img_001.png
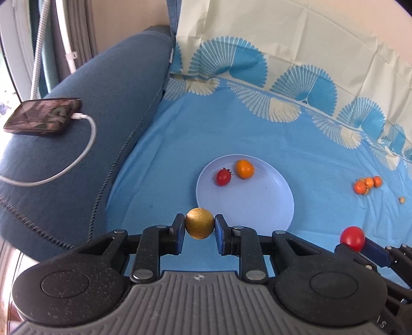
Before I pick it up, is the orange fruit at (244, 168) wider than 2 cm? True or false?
true
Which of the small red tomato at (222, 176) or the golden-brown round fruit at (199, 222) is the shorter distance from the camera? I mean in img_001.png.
the golden-brown round fruit
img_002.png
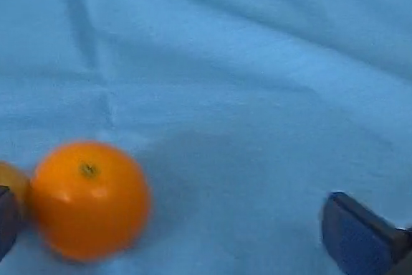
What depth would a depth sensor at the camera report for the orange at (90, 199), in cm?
14.7 cm
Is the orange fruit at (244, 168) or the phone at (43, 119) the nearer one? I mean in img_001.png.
the phone
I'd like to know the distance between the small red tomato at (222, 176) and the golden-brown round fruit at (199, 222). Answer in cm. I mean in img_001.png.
24.4 cm
